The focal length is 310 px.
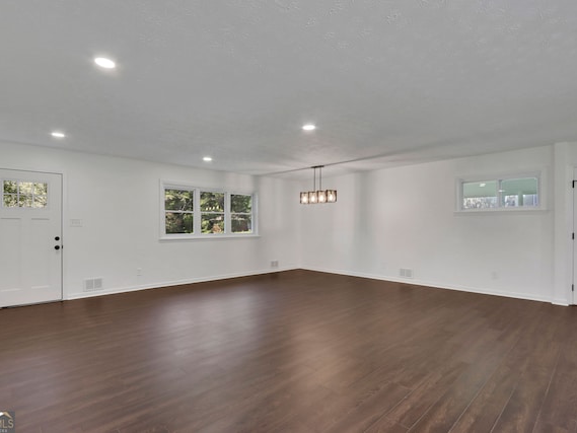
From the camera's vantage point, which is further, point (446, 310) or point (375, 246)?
point (375, 246)

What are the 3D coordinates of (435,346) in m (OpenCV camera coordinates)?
(1.56, 1.39, 3.39)

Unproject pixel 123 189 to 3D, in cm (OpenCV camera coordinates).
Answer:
(-317, -52, 580)

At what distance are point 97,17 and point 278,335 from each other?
132 inches

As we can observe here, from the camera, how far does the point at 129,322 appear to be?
3.99 meters

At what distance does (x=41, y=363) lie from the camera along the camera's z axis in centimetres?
280

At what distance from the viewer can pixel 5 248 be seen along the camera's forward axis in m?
4.58

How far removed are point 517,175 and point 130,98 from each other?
618 cm

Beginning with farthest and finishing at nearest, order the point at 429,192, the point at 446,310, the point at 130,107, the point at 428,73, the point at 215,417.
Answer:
the point at 429,192 > the point at 446,310 > the point at 130,107 > the point at 428,73 > the point at 215,417

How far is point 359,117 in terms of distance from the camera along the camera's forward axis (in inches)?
146

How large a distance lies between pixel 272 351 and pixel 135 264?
12.9ft

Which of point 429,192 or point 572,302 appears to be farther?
point 429,192

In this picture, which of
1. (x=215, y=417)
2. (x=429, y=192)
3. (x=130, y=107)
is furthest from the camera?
(x=429, y=192)

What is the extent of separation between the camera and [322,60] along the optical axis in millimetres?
2415

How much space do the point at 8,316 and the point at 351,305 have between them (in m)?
5.00

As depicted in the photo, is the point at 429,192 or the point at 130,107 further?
the point at 429,192

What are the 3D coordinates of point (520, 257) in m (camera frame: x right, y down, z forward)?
(3.98, 0.70, 5.52)

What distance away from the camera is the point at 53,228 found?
16.4ft

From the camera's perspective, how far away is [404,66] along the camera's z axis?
8.32 feet

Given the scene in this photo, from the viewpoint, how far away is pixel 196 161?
6244 mm

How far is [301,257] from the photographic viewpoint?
30.3 feet

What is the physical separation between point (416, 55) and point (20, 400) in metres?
3.92

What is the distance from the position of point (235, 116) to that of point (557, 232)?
5344 millimetres
